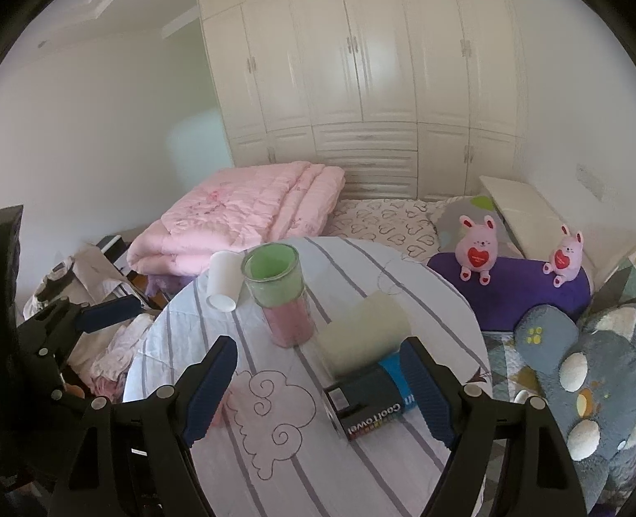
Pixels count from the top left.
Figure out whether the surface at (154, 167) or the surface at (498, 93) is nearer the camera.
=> The surface at (498, 93)
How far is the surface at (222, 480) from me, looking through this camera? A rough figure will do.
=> 188 mm
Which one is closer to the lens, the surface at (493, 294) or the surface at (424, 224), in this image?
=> The surface at (493, 294)
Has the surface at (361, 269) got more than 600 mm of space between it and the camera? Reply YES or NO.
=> NO
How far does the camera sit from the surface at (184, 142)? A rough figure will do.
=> 2414 mm
